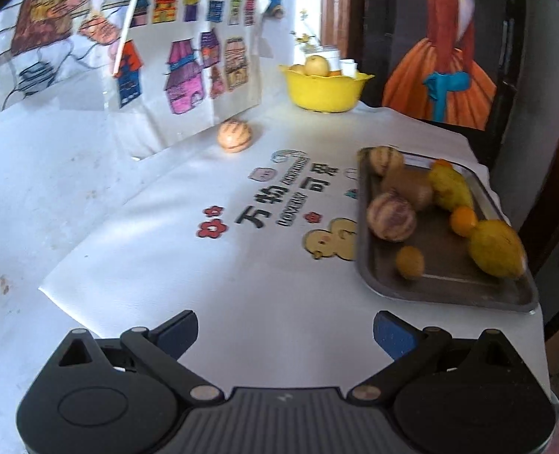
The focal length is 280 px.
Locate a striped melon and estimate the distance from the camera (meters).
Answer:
(391, 222), 0.230 meters

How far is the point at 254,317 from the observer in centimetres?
19.3

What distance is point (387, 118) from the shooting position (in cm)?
58.2

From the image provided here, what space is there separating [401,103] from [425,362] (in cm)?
104.4

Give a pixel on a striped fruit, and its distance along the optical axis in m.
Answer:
(234, 136), 0.384 m

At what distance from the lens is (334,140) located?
0.461 m

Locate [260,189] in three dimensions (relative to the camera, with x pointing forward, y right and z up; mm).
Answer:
(329, -23, 45)

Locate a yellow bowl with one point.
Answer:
(326, 88)

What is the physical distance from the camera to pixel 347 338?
0.585ft

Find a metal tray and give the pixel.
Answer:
[449, 290]

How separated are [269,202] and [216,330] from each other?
16.4 centimetres

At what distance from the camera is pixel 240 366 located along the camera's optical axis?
16.2 cm

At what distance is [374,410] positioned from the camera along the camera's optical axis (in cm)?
4.9

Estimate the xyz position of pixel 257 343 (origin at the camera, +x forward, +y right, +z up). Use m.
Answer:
(0.176, -0.015, -0.079)

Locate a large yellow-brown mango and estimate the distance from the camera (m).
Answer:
(498,253), 0.191 m

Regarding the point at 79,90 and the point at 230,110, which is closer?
the point at 79,90

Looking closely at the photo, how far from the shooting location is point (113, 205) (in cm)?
29.2

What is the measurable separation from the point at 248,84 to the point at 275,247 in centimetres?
38.4

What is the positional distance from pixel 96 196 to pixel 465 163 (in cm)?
57.6

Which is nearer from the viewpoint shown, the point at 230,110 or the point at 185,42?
the point at 185,42

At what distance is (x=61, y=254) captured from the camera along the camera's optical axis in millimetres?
229

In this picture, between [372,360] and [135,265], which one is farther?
[135,265]
